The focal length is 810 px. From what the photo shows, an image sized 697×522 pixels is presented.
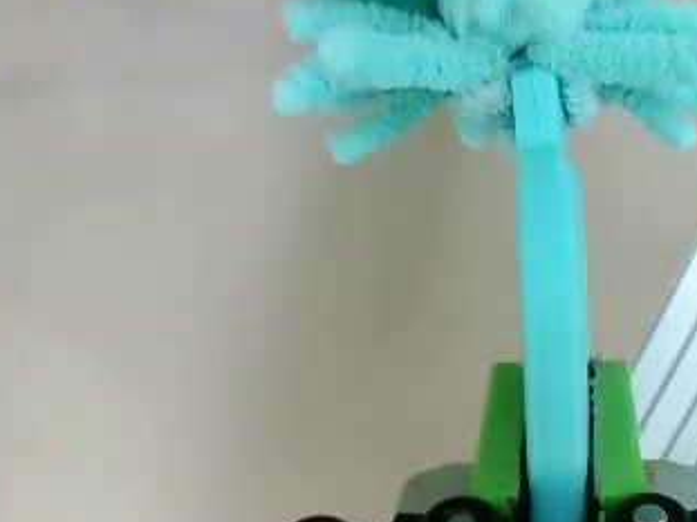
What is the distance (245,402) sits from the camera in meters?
0.380

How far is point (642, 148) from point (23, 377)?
1.025 feet

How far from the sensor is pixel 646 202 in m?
0.354

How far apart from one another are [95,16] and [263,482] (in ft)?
0.757

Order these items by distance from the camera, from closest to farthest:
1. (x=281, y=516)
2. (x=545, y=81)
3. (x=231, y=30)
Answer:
(x=545, y=81) < (x=231, y=30) < (x=281, y=516)

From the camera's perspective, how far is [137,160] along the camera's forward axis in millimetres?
348

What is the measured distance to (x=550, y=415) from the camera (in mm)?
115

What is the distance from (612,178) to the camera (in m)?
0.350

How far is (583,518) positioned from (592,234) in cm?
26.1

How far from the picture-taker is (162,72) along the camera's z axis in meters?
0.338

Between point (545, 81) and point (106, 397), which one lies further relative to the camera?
point (106, 397)

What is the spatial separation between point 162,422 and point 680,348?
34.8 centimetres

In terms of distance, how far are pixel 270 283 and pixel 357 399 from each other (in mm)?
69

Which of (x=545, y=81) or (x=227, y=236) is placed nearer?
(x=545, y=81)

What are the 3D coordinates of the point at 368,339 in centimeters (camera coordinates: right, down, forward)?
(0.9, 3.6, 37.1)

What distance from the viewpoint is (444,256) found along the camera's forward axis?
36.1 centimetres

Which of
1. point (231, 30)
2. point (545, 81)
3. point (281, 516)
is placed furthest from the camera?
point (281, 516)

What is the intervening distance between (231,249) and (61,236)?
0.262ft

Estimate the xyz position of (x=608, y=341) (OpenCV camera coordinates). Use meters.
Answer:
(0.122, 0.040, 0.372)

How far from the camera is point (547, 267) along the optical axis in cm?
11.6

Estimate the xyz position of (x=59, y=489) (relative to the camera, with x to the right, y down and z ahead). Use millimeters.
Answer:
(-152, 118, 394)

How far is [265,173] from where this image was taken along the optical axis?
35.0 centimetres

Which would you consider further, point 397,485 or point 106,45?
point 397,485
